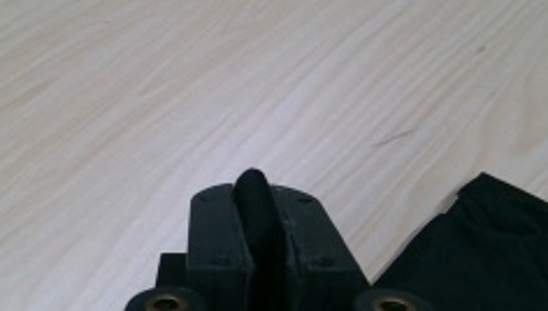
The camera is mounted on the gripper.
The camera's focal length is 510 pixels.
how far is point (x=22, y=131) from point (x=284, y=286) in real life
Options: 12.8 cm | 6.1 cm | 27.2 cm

27.2 cm

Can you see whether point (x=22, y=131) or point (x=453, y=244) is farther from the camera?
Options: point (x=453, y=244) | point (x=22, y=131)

point (x=22, y=131)

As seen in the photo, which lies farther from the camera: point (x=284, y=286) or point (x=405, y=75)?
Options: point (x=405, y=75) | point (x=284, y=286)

point (x=405, y=75)

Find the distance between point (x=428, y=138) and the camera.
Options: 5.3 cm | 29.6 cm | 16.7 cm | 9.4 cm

29.6 cm

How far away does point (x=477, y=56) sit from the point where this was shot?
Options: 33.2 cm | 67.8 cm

33.2 cm

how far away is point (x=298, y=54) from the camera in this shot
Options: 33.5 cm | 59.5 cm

33.5 cm

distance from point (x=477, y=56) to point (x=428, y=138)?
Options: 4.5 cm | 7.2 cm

7.2 cm

